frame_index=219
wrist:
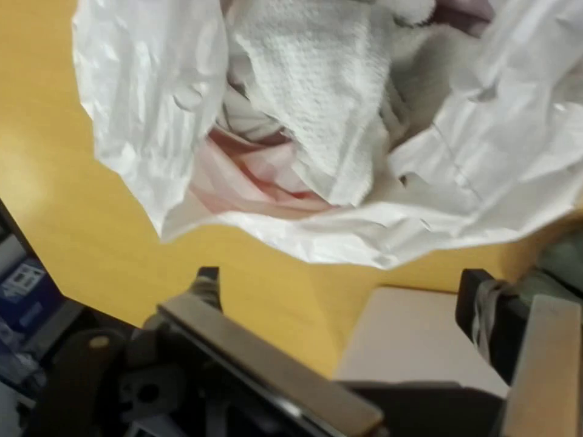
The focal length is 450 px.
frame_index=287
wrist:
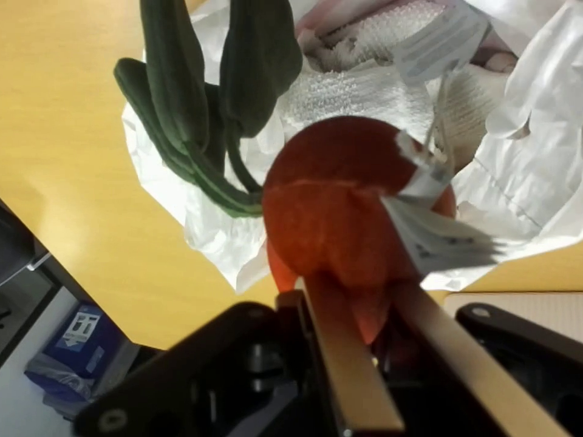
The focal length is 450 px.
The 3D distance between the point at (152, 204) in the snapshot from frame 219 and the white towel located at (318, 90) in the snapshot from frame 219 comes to 0.194 m.
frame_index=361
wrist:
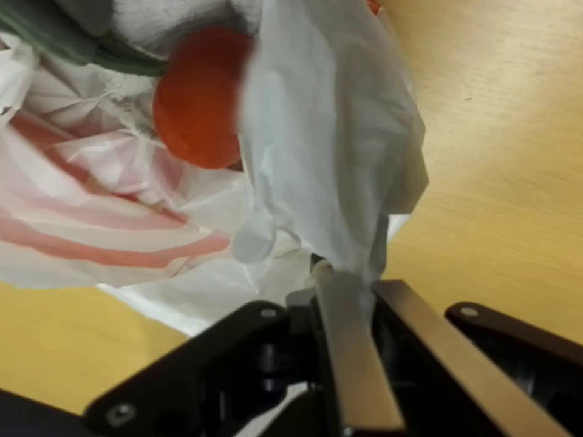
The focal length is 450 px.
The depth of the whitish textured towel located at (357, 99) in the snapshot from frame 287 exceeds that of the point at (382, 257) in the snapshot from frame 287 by 0.180 m.
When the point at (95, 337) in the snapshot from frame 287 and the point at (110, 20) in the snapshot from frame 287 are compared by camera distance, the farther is the point at (95, 337) in the snapshot from frame 287.
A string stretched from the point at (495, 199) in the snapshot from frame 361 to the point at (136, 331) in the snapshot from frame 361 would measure 0.444 m.
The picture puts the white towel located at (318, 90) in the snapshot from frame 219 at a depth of 0.275 m.
